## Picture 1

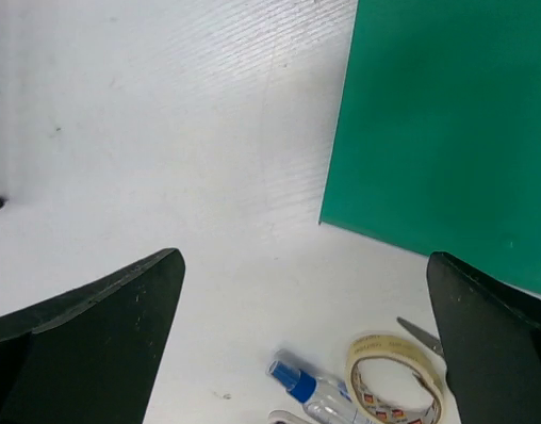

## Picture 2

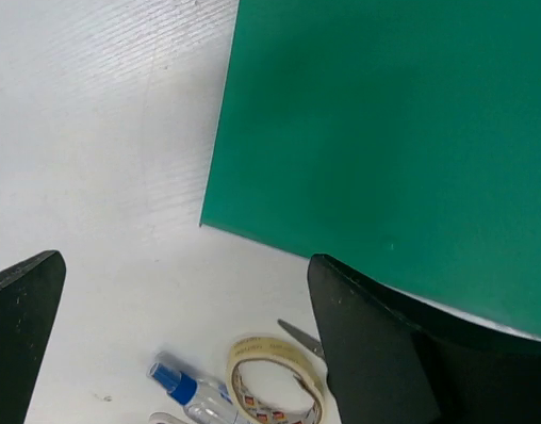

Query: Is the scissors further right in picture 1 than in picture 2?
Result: Yes
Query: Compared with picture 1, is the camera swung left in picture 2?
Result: No
